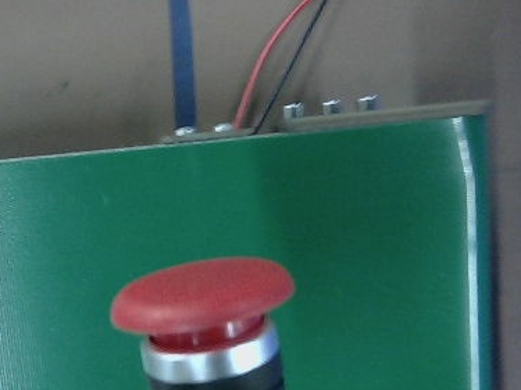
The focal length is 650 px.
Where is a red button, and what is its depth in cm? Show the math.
Location: (192, 297)
Edges: (112, 316), (291, 276)
Apparent size = √((291 - 112)² + (316 - 276)²) = 183 px
Actual size ≈ 4.3 cm
Depth = focal length · actual size / apparent size = 650 · 4.3 / 183 = 15.3 cm
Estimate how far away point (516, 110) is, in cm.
31.3
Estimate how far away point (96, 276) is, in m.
0.24
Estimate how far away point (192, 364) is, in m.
0.14
